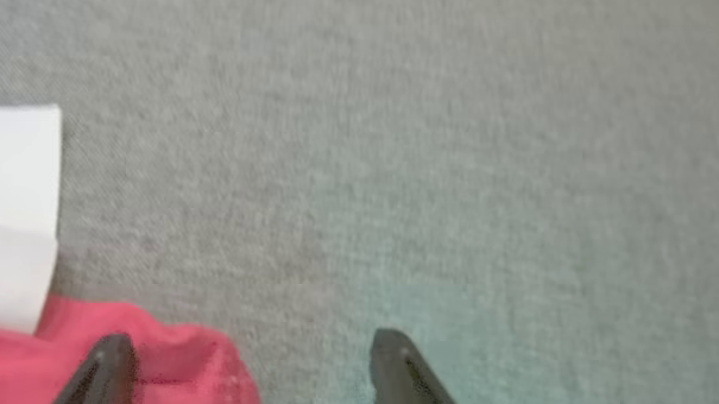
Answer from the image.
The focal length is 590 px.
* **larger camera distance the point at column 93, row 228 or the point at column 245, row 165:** point at column 245, row 165
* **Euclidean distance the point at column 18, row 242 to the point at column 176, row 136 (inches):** 1.9
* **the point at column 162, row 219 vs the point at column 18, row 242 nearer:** point at column 18, row 242
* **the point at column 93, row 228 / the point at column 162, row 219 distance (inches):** 0.6
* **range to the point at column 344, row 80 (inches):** 6.4
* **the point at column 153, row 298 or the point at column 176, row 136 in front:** point at column 153, row 298
